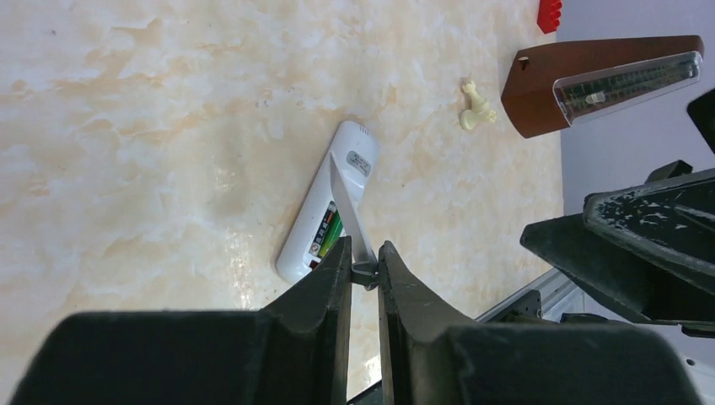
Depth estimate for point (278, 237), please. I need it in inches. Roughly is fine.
11

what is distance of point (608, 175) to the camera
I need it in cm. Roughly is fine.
66

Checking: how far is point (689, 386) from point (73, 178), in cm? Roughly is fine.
25

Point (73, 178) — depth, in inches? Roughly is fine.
8

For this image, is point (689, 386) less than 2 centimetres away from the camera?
No

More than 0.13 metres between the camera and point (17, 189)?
Yes

